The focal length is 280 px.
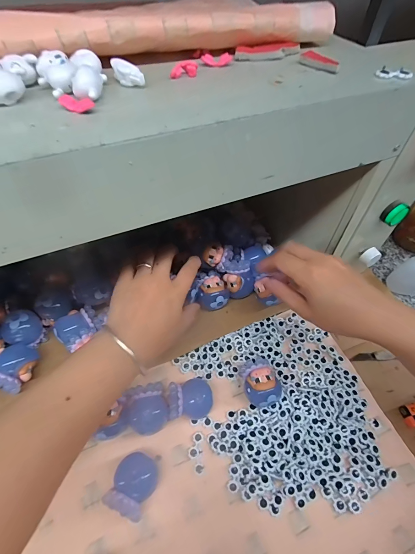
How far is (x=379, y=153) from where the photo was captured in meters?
0.246

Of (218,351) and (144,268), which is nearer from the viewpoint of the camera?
(144,268)

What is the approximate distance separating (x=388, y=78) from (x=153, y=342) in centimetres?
28.1

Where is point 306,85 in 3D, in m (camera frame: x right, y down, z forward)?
(0.069, -0.133, 0.197)

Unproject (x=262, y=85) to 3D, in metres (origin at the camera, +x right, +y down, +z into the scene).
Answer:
(0.038, -0.134, 0.198)

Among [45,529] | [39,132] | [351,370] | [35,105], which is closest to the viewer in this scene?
[39,132]

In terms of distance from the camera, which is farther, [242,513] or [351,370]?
[351,370]

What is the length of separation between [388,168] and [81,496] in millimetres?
431

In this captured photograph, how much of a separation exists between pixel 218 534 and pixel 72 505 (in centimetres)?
14.3

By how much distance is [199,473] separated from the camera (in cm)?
28.9

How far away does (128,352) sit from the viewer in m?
0.242

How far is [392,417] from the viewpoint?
0.327 metres

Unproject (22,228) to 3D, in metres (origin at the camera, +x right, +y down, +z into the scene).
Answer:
(-0.106, -0.028, 0.162)

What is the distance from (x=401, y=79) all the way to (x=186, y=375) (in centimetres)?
34.0

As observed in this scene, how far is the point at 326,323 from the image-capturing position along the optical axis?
26.5cm

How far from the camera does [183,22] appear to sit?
201mm

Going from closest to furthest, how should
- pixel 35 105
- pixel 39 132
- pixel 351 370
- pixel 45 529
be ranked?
pixel 39 132, pixel 35 105, pixel 45 529, pixel 351 370

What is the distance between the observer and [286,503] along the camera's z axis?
274 millimetres

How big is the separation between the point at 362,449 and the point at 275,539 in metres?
0.124

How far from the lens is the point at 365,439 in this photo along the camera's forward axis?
1.005 feet

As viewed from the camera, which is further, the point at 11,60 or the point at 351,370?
the point at 351,370

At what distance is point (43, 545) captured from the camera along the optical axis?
255 millimetres

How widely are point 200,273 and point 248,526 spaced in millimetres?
274
